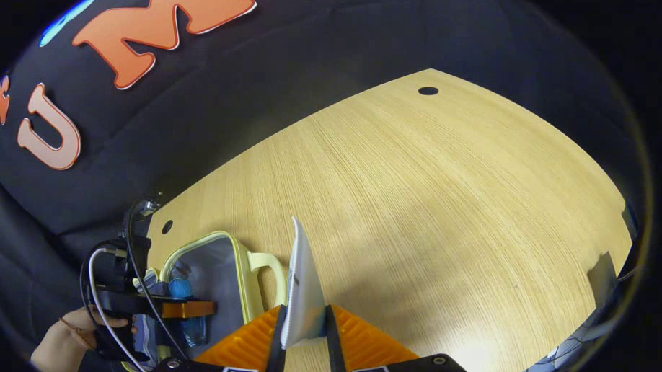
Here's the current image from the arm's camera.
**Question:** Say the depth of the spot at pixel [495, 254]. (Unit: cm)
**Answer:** about 23.8cm

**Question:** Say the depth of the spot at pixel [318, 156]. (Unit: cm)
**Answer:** about 50.2cm

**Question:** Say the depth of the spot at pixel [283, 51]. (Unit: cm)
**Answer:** about 44.0cm

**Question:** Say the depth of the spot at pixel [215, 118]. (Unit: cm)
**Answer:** about 51.3cm

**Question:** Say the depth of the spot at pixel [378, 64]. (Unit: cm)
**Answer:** about 54.4cm

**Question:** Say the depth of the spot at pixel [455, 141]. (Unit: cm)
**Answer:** about 38.8cm

